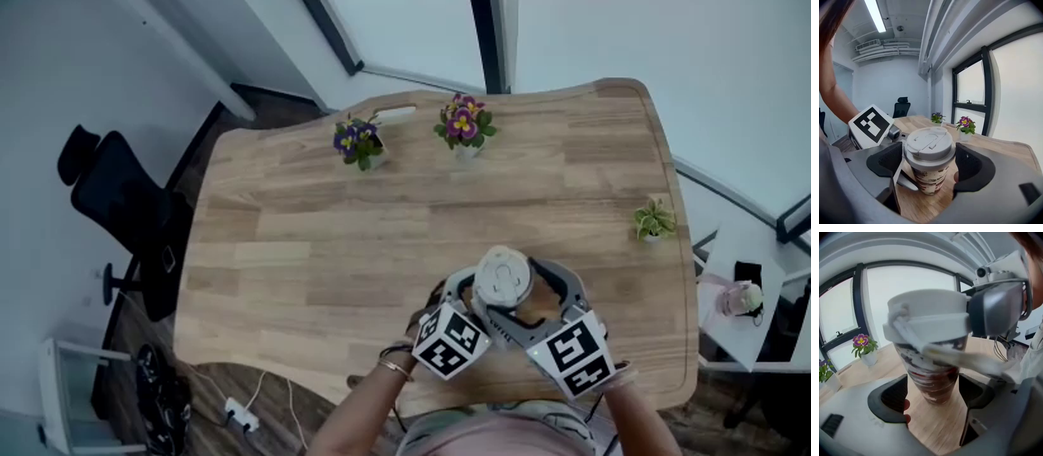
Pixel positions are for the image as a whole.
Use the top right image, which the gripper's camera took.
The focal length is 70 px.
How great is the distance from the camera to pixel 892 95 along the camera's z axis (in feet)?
7.107

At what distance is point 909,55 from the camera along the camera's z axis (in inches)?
79.55

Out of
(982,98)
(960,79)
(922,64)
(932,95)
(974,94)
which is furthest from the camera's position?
(932,95)

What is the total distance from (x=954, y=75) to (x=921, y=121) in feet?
4.454

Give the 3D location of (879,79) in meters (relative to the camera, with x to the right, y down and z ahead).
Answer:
(-1.945, -1.220, 1.933)

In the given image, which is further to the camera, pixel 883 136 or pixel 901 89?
pixel 901 89

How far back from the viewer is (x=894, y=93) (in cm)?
216.9

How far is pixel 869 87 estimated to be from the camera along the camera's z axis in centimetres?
187.8

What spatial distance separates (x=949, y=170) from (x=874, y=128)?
277 mm

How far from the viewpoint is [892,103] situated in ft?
7.250

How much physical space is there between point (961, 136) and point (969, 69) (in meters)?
1.225

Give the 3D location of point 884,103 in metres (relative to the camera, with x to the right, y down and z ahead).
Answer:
(-1.722, -0.336, 2.136)

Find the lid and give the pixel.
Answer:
[928, 146]

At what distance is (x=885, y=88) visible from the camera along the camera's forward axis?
2.060 m

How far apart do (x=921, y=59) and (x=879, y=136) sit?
179.9 cm

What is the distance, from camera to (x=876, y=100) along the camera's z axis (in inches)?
79.89

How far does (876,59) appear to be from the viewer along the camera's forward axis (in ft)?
5.698

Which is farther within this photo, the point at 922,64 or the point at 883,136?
the point at 922,64
